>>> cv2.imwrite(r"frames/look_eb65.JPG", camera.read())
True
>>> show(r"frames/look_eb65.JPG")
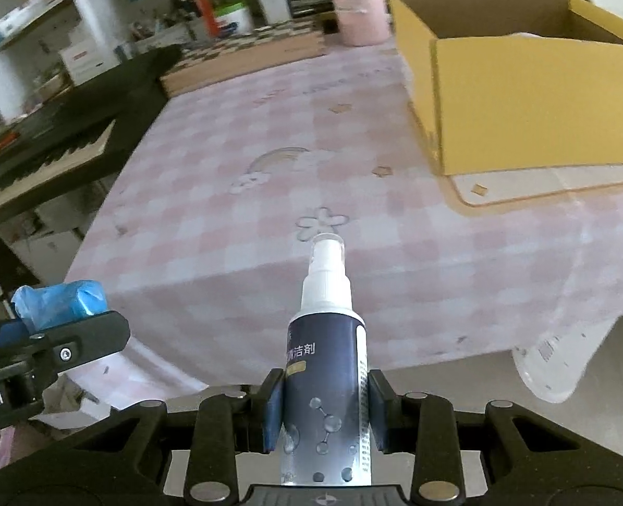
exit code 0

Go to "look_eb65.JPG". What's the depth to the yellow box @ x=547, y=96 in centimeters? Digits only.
23.3

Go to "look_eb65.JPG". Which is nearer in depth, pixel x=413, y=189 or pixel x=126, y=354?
pixel x=413, y=189

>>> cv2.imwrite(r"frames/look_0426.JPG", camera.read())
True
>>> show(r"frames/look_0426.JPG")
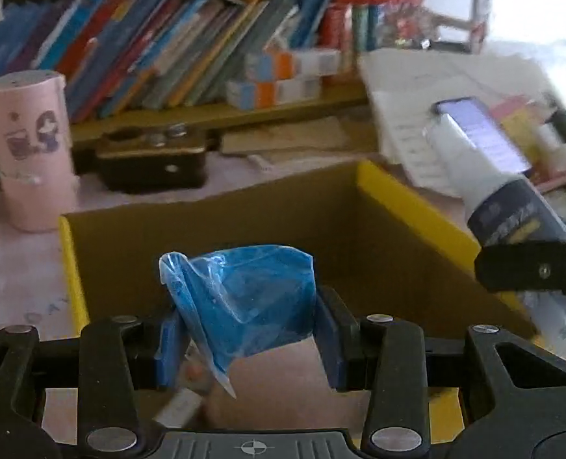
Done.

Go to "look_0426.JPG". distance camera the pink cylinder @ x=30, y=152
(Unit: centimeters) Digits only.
43.1

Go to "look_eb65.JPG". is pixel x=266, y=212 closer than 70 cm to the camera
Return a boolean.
true

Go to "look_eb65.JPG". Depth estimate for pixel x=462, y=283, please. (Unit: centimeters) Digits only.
28.8

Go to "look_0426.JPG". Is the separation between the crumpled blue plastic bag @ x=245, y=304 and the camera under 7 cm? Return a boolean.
false

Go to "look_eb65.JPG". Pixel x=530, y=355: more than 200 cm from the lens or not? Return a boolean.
false

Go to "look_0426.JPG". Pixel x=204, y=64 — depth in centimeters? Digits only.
69.5

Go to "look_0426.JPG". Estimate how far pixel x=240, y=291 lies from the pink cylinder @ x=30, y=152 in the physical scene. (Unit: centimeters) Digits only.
39.6

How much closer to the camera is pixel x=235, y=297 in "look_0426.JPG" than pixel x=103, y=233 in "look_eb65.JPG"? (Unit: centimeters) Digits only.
24.8

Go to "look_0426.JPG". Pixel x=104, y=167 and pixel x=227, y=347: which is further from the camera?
pixel x=104, y=167

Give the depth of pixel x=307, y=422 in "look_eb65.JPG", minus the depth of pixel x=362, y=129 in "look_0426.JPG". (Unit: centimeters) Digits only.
-61.7

